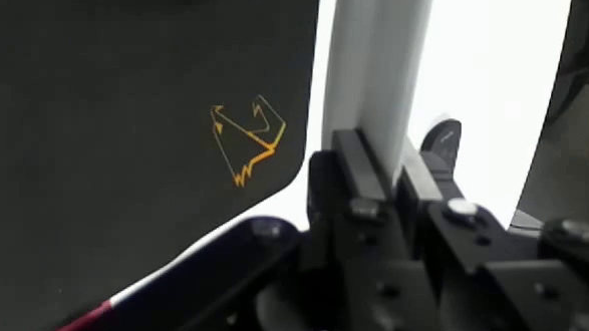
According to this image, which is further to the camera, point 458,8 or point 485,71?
point 485,71

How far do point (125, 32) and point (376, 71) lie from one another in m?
0.14

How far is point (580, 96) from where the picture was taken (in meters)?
2.96

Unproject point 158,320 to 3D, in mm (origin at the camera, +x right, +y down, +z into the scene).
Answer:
(-20, 22, 99)

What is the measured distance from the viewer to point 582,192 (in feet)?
9.08

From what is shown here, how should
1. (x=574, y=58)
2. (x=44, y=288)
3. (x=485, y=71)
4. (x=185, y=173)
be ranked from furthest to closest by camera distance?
(x=574, y=58), (x=485, y=71), (x=185, y=173), (x=44, y=288)

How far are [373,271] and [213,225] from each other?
28.5 cm

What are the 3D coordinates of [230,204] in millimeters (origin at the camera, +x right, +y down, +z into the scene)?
(-36, 21, 387)

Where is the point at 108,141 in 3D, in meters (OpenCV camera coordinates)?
(-0.082, -0.010, 0.297)

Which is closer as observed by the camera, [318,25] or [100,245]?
[100,245]

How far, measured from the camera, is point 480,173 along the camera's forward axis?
66.9 cm

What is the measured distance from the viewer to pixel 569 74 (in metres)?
2.78

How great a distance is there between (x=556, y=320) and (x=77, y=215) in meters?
0.24

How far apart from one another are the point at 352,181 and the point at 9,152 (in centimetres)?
16.8

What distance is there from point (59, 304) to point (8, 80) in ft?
0.40

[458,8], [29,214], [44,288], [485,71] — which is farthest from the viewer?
[485,71]

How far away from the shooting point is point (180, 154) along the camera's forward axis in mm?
336

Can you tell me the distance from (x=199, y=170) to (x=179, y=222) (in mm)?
30

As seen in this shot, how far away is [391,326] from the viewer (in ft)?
0.31

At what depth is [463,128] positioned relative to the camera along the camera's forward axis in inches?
23.18

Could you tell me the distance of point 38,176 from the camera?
27.7cm

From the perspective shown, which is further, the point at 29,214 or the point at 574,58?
the point at 574,58

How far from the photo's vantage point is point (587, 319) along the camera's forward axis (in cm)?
9.8
